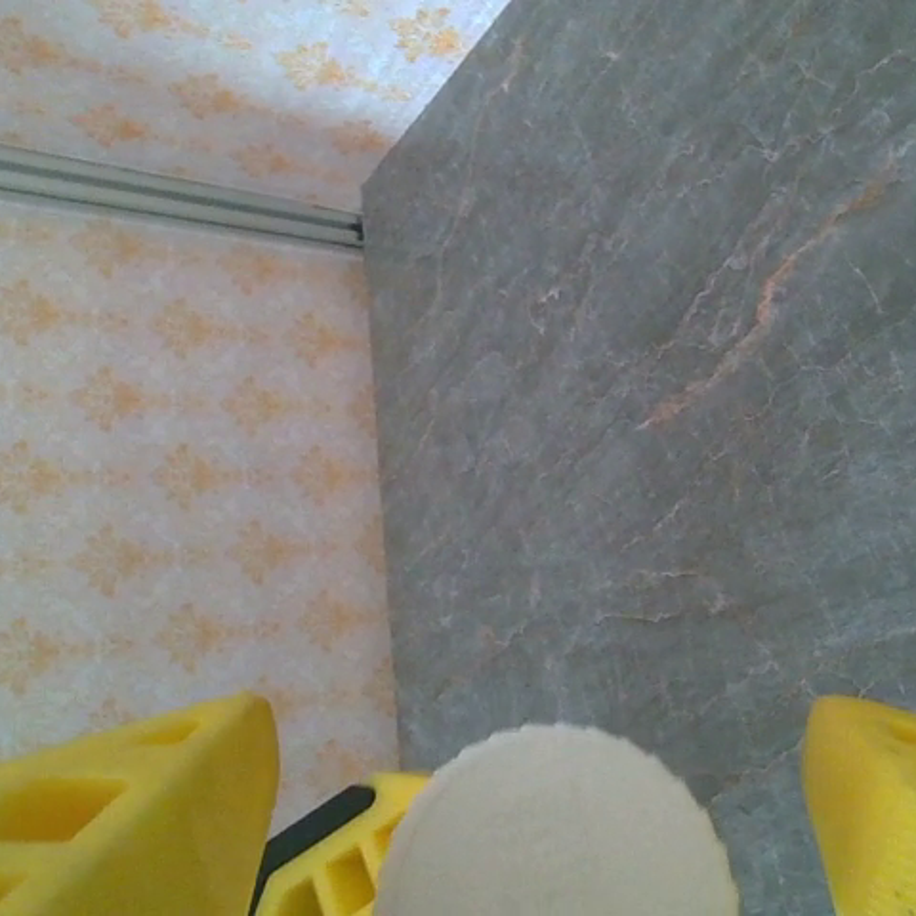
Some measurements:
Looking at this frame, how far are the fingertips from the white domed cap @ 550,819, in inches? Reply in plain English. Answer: The distance from the fingertips to the white domed cap @ 550,819 is 0.4 in.
